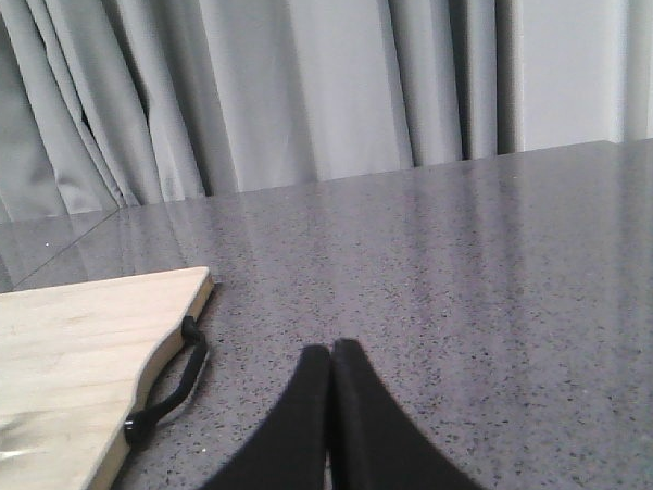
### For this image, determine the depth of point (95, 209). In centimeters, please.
76.5cm

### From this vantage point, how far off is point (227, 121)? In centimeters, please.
70.8cm

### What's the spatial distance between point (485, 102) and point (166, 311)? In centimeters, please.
51.3cm

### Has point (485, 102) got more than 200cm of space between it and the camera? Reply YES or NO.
NO

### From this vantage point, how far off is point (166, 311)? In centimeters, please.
37.0cm

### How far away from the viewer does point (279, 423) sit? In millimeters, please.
83mm

